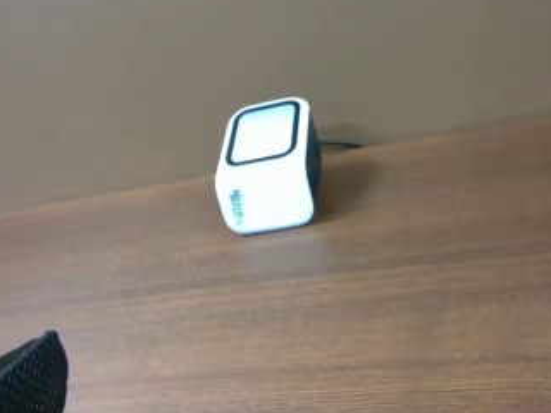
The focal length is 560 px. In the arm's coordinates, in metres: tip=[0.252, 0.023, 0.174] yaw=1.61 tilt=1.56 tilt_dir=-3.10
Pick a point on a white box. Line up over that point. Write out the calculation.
White box: at (267, 164)
Where the gripper would land: below the picture
Offset right in the picture ≈ -0.098 m
Offset up in the picture ≈ 0.387 m
Picture right, in the arm's axes = (cos(yaw), sin(yaw)) = (cos(1.61), sin(1.61)) = (-0.039, 0.999)
Picture up, in the arm's axes = (-sin(yaw), cos(yaw)) = (-0.999, -0.039)
Move = offset right · picture right + offset up · picture up = -0.098 · (-0.039, 0.999) + 0.387 · (-0.999, -0.039) = (-0.383, -0.113) m
Target = tip + move = (0.252, 0.023) + (-0.383, -0.113) = (-0.131, -0.090) m
Length of the move = √((-0.383)² + (-0.113)²) = 0.399 m
Lined up before moving (within 0.02 m)? 0.399 ≥ 0.02, so no
